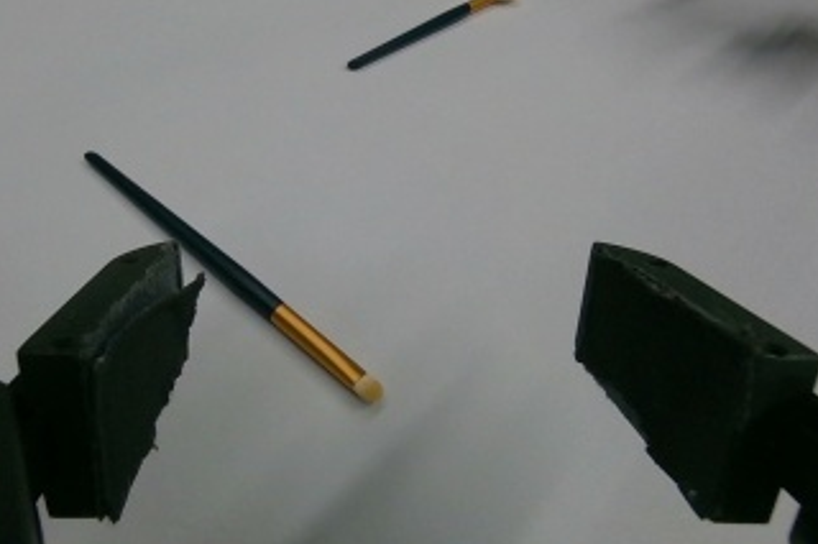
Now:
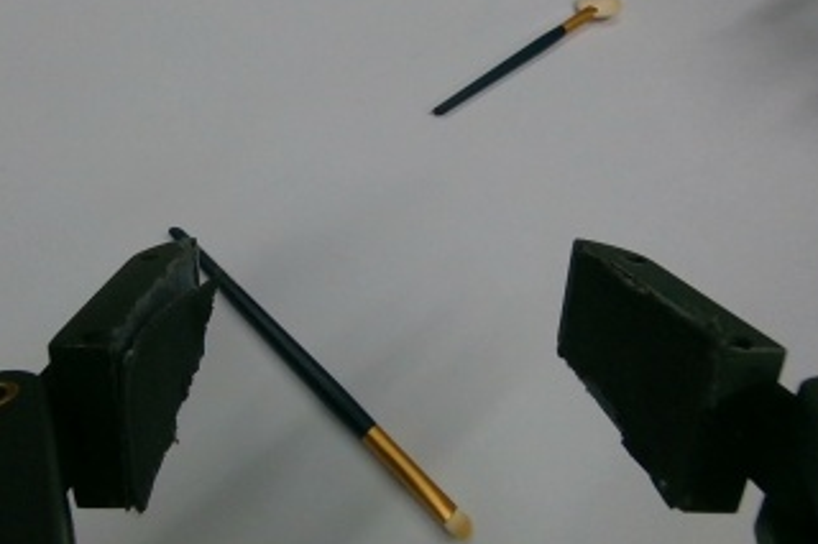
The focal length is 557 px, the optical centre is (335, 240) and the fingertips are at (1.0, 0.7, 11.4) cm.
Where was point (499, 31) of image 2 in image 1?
[411, 10]
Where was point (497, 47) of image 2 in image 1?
[408, 19]
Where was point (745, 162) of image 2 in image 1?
[649, 110]
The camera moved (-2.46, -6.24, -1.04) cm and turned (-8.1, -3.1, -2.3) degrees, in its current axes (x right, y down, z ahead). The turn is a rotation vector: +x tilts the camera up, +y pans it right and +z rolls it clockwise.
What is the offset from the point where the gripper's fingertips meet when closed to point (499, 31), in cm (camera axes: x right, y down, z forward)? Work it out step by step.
Same point in image 1: (411, 10)
Lens distortion: small
Corrected for the turn = (411, 10) rotated by (8.1, 3.1, 2.3) degrees = (460, -87)
Shift in y = -87 - 31 = -118 px
Pixels from centre = -87 - 240 = -327 px
Depth = (focal length * move down - pixels from centre * move ahead) / shift = (557 * (-6.24) - (-327) * (-1.04)) / (-118) = (-3475.68 - 340.08) / (-118) = -3815.76 / (-118) = 32.3 cm
Right of the camera = (x - centre x) * depth / focal length = (499 - 335) * 32.3 / 557 = 9.5 cm
Down from the camera = (y - centre y) * depth / focal length = (31 - 240) * 32.3 / 557 = -12.1 cm
Offset = (right, down, depth) - fingertips = (9.5, -12.1, 32.3) - (1.0, 0.7, 11.4) = (8.5, -12.8, 20.9) cm
Is that point where the fingertips would close? no
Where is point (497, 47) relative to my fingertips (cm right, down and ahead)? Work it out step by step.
Same point in image 1: (408, 19)
Lens distortion: small
Corrected for the turn = (408, 19) rotated by (8.1, 3.1, 2.3) degrees = (456, -77)
Shift in y = -77 - 47 = -124 px
Pixels from centre = -77 - 240 = -317 px
Depth = (focal length * move down - pixels from centre * move ahead) / shift = (557 * (-6.24) - (-317) * (-1.04)) / (-124) = (-3475.68 - 329.68) / (-124) = -3805.36 / (-124) = 30.7 cm
Right of the camera = (x - centre x) * depth / focal length = (497 - 335) * 30.7 / 557 = 8.9 cm
Down from the camera = (y - centre y) * depth / focal length = (47 - 240) * 30.7 / 557 = -10.6 cm
Offset = (right, down, depth) - fingertips = (8.9, -10.6, 30.7) - (1.0, 0.7, 11.4) = (7.9, -11.3, 19.3) cm
Is that point where the fingertips would close? no
